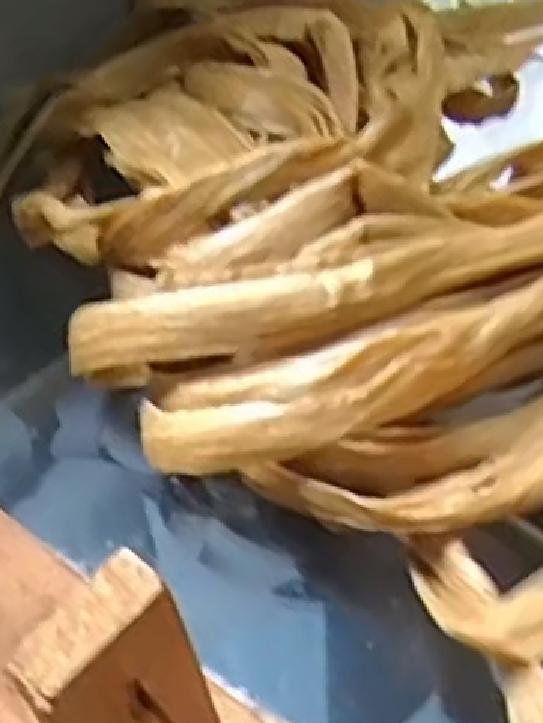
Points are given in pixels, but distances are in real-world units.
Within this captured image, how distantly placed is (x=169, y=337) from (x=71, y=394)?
84 millimetres

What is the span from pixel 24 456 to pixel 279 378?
136 mm

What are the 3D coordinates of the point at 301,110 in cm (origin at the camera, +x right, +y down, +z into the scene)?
(1.5, -12.9, 55.2)

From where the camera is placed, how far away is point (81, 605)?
289 mm

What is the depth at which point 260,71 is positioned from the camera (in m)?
0.578

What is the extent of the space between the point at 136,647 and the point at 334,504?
13.7cm

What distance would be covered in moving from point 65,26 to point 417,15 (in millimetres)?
218

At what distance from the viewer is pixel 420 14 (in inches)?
25.53

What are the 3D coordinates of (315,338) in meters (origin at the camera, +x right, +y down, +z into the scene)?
(0.017, -0.010, 0.433)

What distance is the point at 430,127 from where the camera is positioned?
1.847ft

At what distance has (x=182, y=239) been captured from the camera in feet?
1.558

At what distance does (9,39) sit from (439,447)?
386 millimetres

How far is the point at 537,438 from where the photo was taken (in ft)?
1.381

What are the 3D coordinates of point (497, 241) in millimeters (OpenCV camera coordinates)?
(97, -52, 467)

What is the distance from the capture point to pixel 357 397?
1.330 ft

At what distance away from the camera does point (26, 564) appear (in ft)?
1.374

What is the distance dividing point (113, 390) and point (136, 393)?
1.1 centimetres

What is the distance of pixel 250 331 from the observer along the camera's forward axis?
43.5cm
